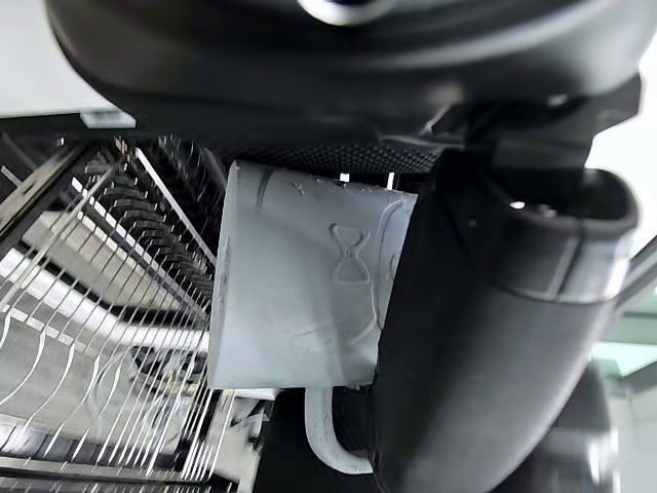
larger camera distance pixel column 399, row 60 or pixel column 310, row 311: Pixel column 310, row 311
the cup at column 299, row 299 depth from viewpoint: 3 in
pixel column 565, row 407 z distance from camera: 3 in
